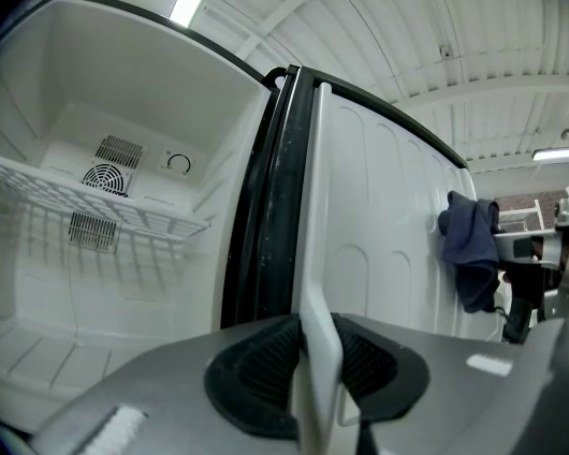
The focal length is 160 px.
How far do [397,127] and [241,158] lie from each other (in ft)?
0.749

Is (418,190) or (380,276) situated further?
(418,190)

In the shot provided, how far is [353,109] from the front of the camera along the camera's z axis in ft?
0.563

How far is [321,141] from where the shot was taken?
0.427 feet

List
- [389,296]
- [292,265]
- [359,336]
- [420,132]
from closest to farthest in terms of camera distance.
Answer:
[359,336] < [292,265] < [389,296] < [420,132]

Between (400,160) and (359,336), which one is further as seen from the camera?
(400,160)

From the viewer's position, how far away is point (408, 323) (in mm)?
128

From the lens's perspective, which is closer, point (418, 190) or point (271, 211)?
point (271, 211)

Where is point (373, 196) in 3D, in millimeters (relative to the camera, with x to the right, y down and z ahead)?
(89, -32, 147)

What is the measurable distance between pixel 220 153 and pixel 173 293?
10.01 inches

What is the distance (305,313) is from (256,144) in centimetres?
16.3

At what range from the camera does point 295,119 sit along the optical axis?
13.5 cm

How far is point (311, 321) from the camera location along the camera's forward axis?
94 millimetres

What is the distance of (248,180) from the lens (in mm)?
150

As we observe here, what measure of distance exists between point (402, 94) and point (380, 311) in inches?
91.28

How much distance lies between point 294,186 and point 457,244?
191 millimetres

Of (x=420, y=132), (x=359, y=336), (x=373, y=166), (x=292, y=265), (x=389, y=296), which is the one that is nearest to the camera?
(x=359, y=336)

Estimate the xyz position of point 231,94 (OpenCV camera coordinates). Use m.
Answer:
(-0.083, -0.192, 0.199)

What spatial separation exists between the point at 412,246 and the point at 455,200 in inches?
3.45

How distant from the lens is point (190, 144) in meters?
0.304

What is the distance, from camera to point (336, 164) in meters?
0.145

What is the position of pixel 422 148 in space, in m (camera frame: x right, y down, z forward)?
(0.218, -0.133, 0.192)

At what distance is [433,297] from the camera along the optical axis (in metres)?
0.137
